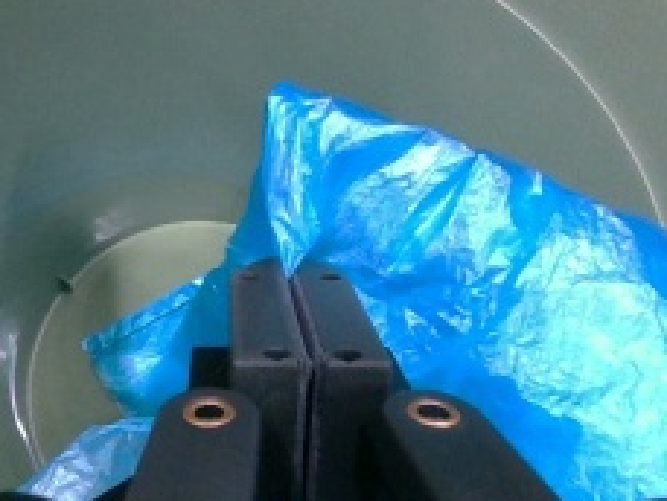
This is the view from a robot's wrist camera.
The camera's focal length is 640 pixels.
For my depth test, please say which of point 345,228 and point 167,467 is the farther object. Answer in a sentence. Point 345,228 is further away.
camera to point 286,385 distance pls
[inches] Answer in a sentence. I'd say 3.1 in.
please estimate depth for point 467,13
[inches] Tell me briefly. Estimated at 7.6 in.
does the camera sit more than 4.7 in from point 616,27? yes
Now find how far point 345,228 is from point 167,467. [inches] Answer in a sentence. That's roughly 3.1 in.
